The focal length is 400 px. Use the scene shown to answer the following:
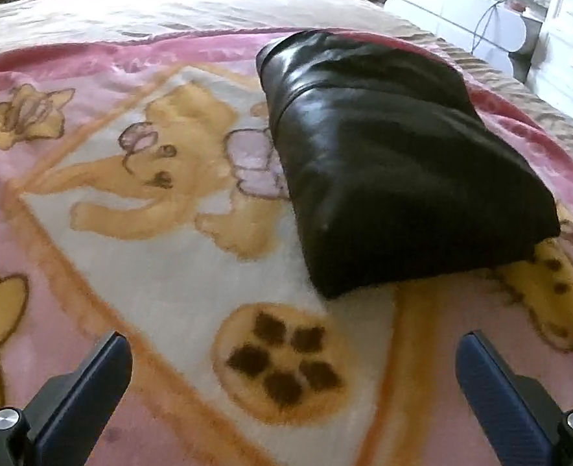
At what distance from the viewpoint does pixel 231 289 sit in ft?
0.906

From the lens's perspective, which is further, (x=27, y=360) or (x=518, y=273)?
(x=518, y=273)

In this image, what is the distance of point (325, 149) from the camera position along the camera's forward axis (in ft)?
0.930

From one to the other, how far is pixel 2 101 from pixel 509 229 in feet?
2.214

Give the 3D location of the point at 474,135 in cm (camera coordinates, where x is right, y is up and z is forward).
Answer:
(15.5, 8.0, 29.8)

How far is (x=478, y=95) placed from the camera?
57.6cm

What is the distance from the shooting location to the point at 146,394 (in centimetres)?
20.7

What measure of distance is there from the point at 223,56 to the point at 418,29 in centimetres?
69.4

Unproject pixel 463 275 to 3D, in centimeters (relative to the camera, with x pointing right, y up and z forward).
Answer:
(14.5, -3.5, 30.4)

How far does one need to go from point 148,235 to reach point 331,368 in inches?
6.99

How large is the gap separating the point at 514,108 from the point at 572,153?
0.392 ft

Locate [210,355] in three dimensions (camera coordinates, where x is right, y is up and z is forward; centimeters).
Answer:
(-4.6, -7.5, 23.3)

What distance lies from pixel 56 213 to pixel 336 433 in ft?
0.956

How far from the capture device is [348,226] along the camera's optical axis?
9.80 inches

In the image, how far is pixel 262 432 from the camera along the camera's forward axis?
19.9 cm

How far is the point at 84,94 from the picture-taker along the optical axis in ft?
1.662

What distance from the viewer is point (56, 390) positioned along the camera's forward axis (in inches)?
3.07

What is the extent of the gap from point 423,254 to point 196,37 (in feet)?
2.135

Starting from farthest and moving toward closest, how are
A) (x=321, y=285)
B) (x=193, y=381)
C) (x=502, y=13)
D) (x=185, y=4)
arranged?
(x=502, y=13)
(x=185, y=4)
(x=321, y=285)
(x=193, y=381)

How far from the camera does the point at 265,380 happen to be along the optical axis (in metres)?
0.224

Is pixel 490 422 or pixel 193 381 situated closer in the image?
pixel 490 422

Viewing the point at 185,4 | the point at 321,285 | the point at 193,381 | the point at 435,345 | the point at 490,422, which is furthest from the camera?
the point at 185,4

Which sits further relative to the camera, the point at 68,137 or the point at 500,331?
the point at 68,137
